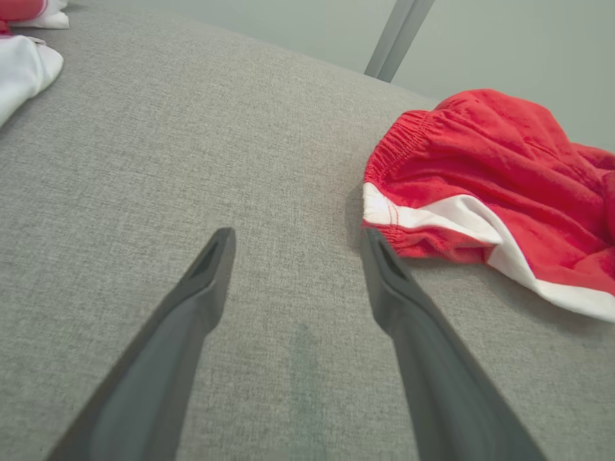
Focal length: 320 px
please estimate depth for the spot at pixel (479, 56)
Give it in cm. approx. 66.0 cm
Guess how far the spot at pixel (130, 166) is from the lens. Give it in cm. approx. 16.1 cm
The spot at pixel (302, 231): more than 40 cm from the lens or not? no
